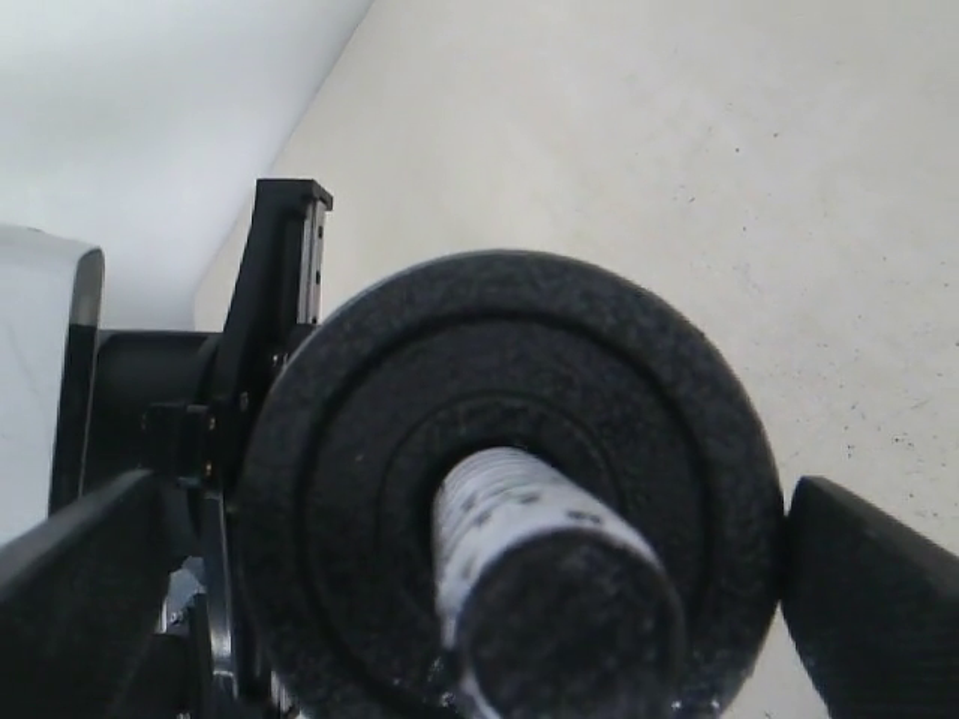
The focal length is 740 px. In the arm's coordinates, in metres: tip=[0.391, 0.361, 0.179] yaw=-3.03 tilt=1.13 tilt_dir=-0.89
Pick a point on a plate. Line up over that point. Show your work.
Plate: pixel (360, 448)
Going straight down, the gripper lands at: (474, 526)
Offset right in the image ≈ -0.002 m
Offset up in the image ≈ 0.007 m
Image right, in the arm's axes = (cos(yaw), sin(yaw)) = (cos(-3.03), sin(-3.03)) = (-0.994, -0.111)
Image up, in the arm's axes = (-sin(yaw), cos(yaw)) = (0.111, -0.994)
Move = offset right × image right + offset up × image up = -0.002 × (-0.994, -0.111) + 0.007 × (0.111, -0.994) = (0.003, -0.007) m
Target = tip + move = (0.391, 0.361) + (0.003, -0.007) = (0.394, 0.354) m
Length of the move = √(0.003² + (-0.007)²) = 0.008 m
Already lined up (within 0.02 m)? 0.008 < 0.02, so yes
